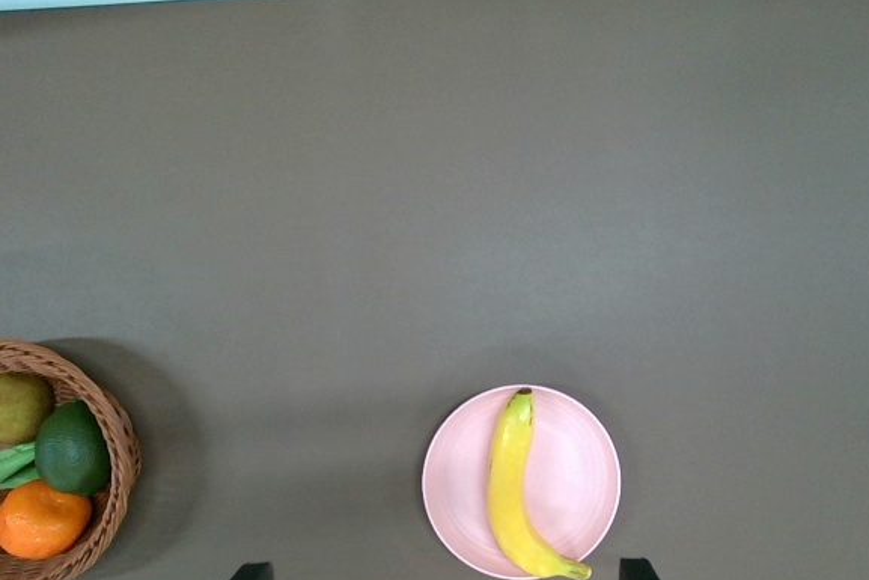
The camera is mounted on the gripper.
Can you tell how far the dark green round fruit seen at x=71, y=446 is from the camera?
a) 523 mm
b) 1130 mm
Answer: a)
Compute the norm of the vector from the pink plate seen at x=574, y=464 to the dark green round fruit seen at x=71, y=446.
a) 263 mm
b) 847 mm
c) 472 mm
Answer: c)
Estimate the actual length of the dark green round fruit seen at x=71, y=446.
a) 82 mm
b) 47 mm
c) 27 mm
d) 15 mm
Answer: a)
